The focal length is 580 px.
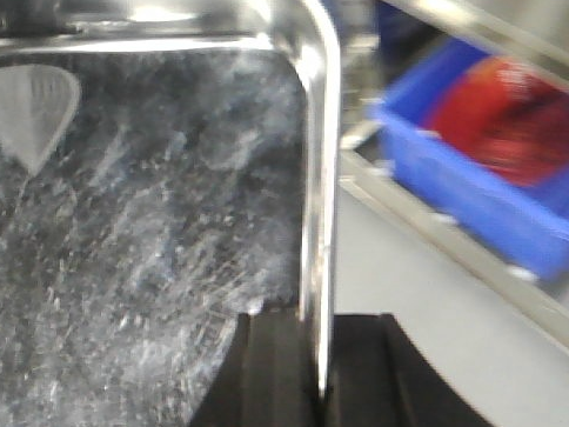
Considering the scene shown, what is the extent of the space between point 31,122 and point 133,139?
0.04 m

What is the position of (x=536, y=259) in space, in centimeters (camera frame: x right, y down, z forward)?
(37.5, 6.8, 86.4)

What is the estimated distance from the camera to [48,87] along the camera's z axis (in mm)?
180

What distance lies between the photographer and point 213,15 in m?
0.17

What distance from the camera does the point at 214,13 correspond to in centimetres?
16.9

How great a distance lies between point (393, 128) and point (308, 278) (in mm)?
771

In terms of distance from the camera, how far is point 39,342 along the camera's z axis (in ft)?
0.53

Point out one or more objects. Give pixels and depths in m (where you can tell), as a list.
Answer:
- silver tray (106,226): 0.168 m
- red packet (516,133)

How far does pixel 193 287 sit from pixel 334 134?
5.3 centimetres

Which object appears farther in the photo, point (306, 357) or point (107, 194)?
point (107, 194)

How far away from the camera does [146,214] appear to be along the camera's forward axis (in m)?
0.17

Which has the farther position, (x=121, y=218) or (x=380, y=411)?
(x=121, y=218)

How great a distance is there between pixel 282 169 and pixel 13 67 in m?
0.09

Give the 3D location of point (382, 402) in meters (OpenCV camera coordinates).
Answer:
(0.015, 0.029, 0.091)

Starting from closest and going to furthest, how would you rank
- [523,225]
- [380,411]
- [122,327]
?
[380,411] → [122,327] → [523,225]

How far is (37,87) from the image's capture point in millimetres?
181

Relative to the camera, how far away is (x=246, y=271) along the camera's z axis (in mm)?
150

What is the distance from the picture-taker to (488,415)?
2.861 ft
